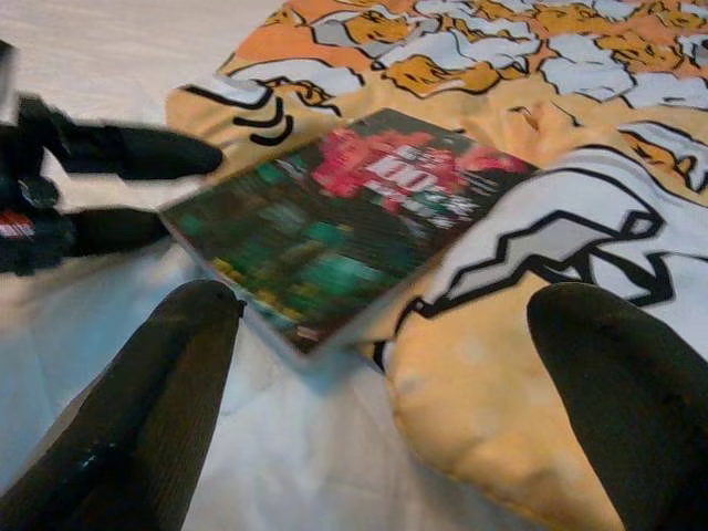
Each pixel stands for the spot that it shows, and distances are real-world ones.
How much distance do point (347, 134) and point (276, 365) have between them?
0.18 m

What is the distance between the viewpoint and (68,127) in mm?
201

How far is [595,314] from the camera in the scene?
0.08 meters

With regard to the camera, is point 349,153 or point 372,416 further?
point 349,153

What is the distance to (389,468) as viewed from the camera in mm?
202

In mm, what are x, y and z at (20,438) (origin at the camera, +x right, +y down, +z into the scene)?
(-160, 84, 216)

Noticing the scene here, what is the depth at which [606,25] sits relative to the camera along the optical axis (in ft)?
2.21

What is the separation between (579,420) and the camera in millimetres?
87

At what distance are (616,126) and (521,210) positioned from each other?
0.777ft

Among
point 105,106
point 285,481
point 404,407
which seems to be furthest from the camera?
point 105,106

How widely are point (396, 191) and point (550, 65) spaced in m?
0.37

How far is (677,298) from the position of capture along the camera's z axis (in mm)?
177

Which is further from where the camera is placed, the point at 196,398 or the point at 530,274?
the point at 530,274

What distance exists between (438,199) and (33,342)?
233mm

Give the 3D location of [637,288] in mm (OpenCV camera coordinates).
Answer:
(115, 10, 181)

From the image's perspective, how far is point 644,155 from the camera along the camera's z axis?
35.4 centimetres

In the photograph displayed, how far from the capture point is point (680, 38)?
0.64 m

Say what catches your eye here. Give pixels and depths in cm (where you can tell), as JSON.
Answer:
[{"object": "blanket", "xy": [521, 333]}, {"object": "book", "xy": [331, 210], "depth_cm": 26.7}]
